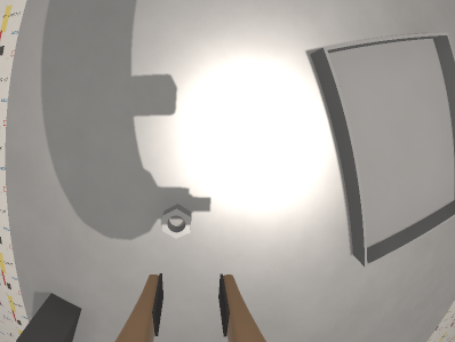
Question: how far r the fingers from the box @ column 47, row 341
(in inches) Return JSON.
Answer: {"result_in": 8.3}

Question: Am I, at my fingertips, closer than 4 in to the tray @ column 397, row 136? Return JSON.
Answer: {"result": false}

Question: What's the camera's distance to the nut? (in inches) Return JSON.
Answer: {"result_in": 9.4}

